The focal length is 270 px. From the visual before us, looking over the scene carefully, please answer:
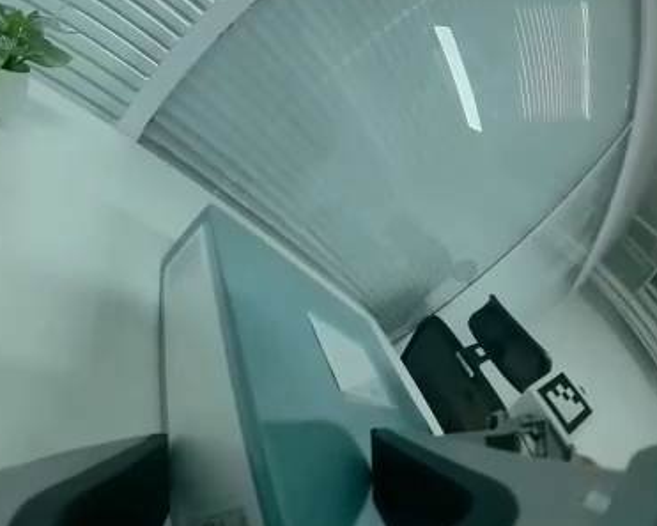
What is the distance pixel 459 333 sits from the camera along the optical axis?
964 mm

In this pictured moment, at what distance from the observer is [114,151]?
0.708 feet

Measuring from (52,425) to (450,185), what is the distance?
0.733m

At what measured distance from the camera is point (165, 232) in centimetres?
20.1

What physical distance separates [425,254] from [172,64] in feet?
2.336

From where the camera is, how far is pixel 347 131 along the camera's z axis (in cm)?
43.9

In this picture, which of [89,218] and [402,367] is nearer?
[89,218]

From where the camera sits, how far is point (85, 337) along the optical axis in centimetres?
8.5

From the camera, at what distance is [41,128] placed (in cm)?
13.5

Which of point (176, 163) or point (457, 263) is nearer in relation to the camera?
point (176, 163)

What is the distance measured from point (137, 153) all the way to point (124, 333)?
10.23 inches

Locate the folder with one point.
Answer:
(277, 424)

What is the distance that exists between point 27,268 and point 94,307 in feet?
0.129

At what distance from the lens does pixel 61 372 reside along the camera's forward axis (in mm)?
65

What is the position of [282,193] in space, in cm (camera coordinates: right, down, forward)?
(-7.7, -12.1, 45.8)

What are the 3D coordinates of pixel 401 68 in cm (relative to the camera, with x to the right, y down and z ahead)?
(13.1, -31.8, 40.5)

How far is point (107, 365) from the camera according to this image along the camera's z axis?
0.086 meters

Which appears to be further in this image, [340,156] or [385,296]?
[385,296]
